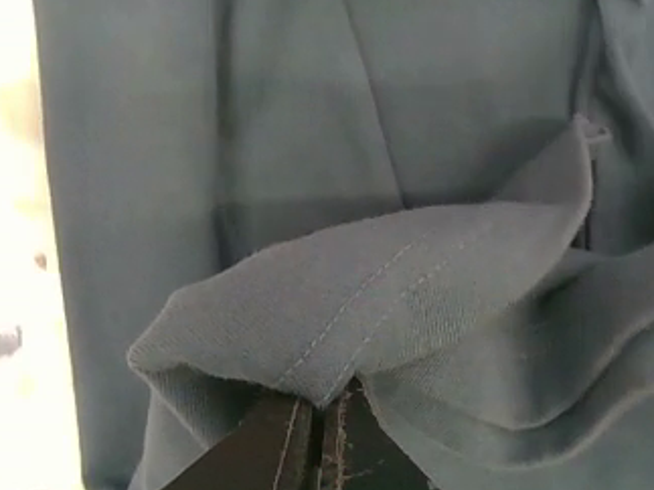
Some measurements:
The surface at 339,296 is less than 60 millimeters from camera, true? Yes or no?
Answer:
No.
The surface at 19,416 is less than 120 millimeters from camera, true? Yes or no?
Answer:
No.
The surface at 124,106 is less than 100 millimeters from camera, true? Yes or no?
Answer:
No.
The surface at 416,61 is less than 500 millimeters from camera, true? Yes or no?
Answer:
Yes.
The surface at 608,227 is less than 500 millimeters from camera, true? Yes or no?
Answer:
Yes.
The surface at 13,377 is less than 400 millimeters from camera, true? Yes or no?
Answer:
Yes.
